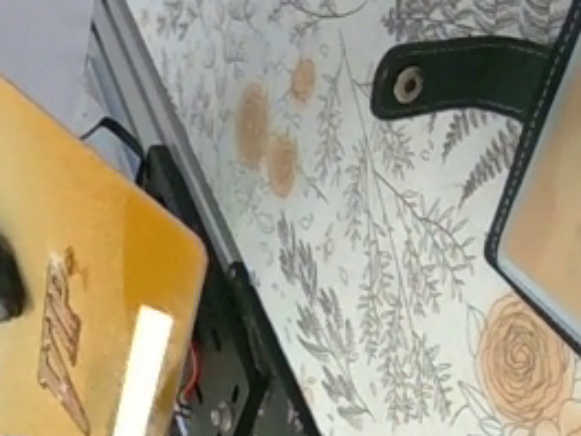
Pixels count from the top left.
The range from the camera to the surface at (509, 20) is 30.1 centimeters.
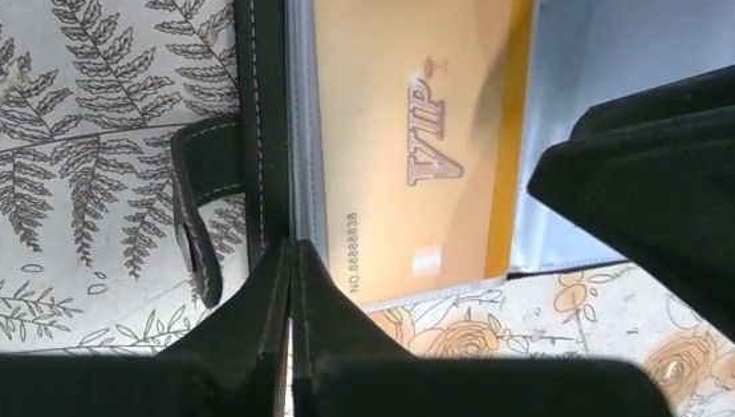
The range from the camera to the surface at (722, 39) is 16.5 centimeters.
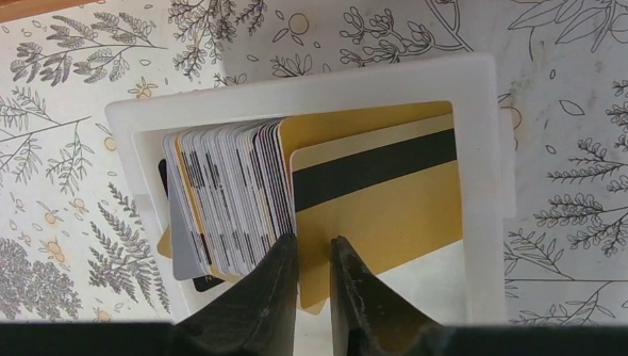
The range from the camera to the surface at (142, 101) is 14.6 centimeters.
